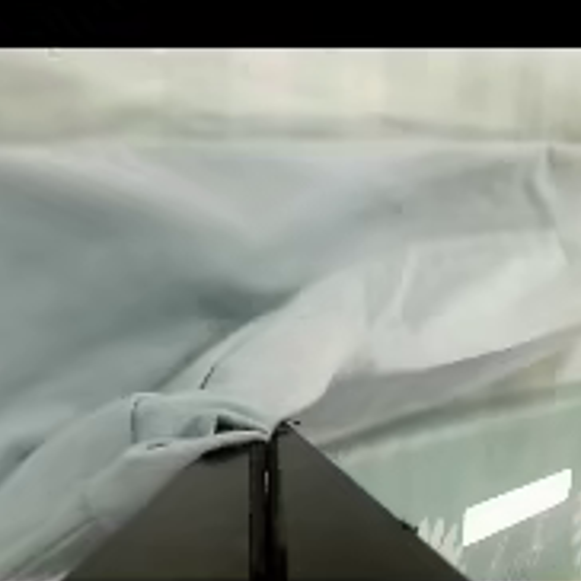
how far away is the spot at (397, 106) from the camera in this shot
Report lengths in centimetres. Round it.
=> The spot at (397, 106) appears at a camera distance of 46 cm.
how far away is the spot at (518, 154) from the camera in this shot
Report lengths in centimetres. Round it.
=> The spot at (518, 154) appears at a camera distance of 56 cm.
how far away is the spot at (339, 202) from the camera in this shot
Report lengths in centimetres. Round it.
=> The spot at (339, 202) appears at a camera distance of 42 cm.
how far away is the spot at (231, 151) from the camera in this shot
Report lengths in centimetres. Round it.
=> The spot at (231, 151) appears at a camera distance of 36 cm.
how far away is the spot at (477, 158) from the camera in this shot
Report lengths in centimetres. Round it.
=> The spot at (477, 158) appears at a camera distance of 52 cm.
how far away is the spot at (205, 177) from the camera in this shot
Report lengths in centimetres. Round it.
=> The spot at (205, 177) appears at a camera distance of 35 cm.
